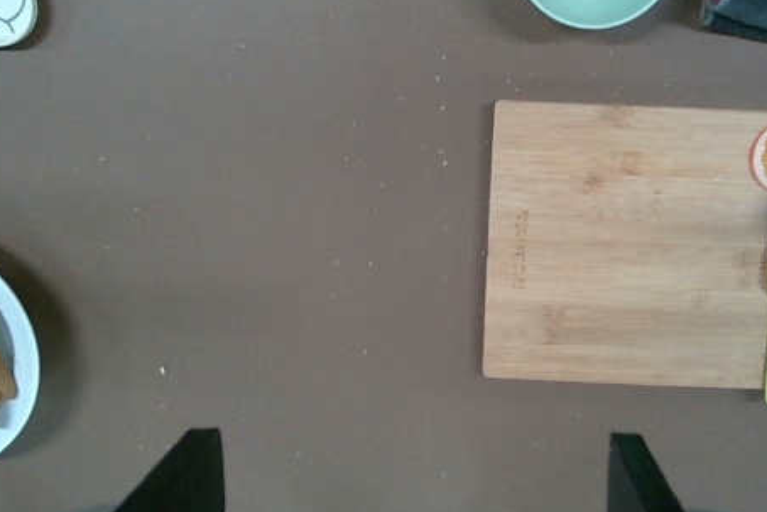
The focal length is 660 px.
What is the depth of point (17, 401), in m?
0.572
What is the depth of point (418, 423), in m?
0.597
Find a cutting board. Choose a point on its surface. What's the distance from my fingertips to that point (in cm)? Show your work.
Where the fingertips would meet: at (422, 448), depth: about 16.4 cm
Cutting board: at (632, 220), depth: about 53.1 cm
Ahead = object depth - fingertip depth = 53.1 - 16.4 = 36.7 cm
Right of the fingertips: about 14.6 cm
Down from the fingertips: about -5.2 cm
Distance = sqrt(ahead^2 + right^2 + down^2) = sqrt(36.7^2 + 14.6^2 + (-5.2)^2) = 39.8 cm
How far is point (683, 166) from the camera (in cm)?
51.9
